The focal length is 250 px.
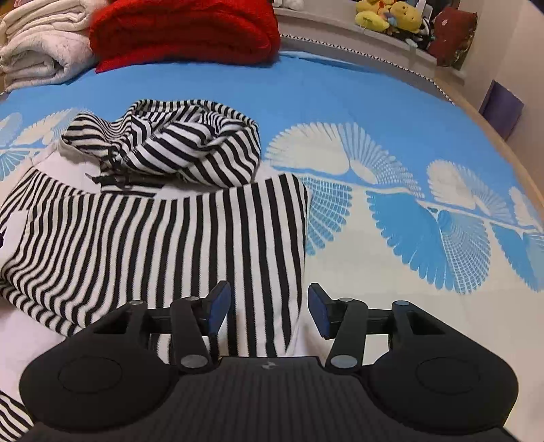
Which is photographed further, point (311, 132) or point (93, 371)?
point (311, 132)

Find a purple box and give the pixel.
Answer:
(500, 108)

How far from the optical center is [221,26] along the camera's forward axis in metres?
0.502

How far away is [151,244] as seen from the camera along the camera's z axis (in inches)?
9.78

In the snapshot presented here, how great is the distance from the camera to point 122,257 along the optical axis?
23.3cm

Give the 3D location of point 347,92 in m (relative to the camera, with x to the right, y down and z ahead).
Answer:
(0.206, -0.361, 0.585)

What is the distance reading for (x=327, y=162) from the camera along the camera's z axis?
15.04 inches

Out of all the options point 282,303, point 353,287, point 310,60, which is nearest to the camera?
point 282,303

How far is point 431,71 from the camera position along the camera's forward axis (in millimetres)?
931

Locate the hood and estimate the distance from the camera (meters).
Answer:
[190,146], 0.269 meters

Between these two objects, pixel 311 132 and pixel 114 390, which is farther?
pixel 311 132

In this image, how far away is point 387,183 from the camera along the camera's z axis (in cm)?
37.3

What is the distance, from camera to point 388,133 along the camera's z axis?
1.572 feet

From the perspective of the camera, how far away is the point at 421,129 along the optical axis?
53.4 centimetres

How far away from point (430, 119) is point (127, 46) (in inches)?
36.99

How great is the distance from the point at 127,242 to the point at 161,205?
0.062 metres

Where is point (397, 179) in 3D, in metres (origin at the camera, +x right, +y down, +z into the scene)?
(0.213, -0.082, 0.383)

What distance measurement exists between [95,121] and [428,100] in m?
0.998

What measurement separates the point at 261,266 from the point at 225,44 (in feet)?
2.112
